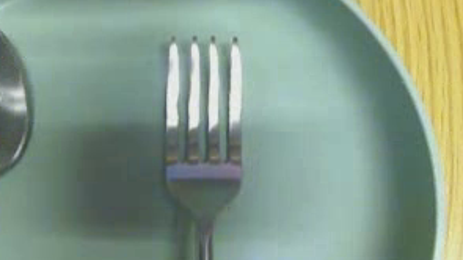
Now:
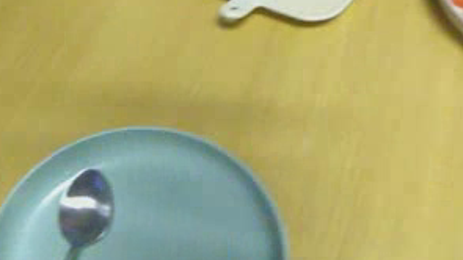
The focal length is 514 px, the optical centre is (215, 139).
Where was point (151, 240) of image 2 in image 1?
[120, 112]
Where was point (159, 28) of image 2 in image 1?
out of view
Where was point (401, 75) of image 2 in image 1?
out of view
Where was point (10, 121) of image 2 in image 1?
out of view
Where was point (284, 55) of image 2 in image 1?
out of view
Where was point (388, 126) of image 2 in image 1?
out of view
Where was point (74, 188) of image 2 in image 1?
out of view
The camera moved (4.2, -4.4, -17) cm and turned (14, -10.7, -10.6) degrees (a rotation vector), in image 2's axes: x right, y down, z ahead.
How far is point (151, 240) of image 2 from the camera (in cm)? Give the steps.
In image 1: (120, 112)
Lens distortion: too large to triangulate
Depth ≈ 33.9 cm
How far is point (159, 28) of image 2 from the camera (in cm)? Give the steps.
In image 1: out of view, so can't triangulate
Depth ≈ 46.8 cm
